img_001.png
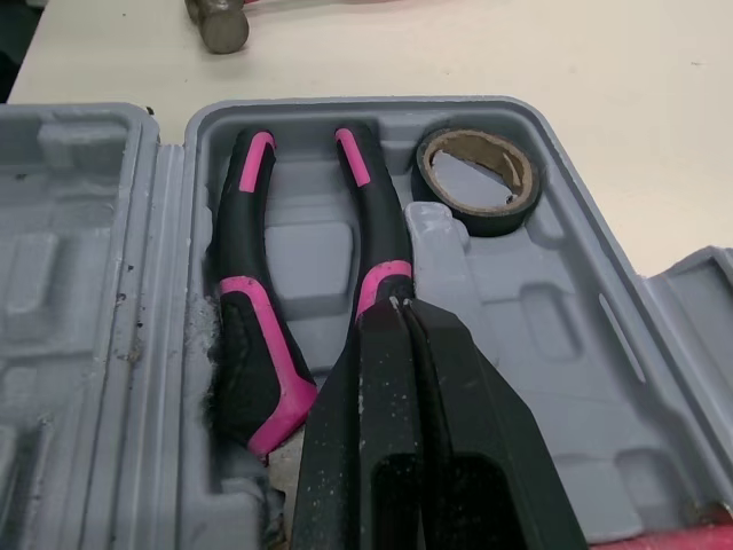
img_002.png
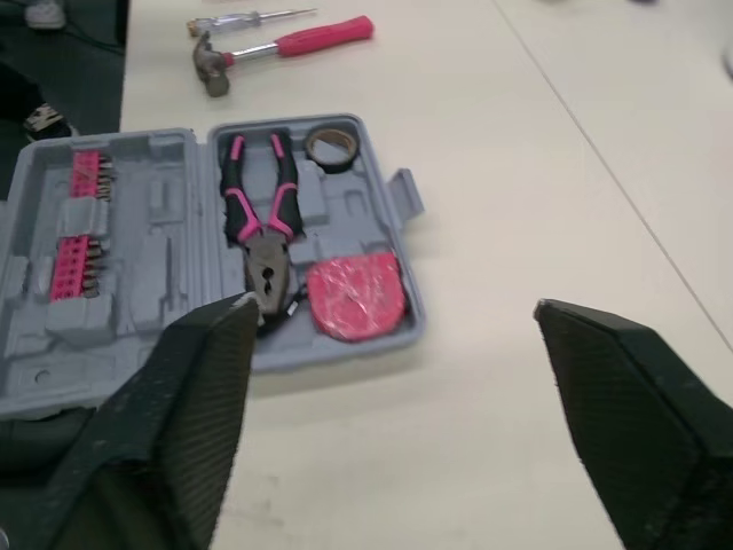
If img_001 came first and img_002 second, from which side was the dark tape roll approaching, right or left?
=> right
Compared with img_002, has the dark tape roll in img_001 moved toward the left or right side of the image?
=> right
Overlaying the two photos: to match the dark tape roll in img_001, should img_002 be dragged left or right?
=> right
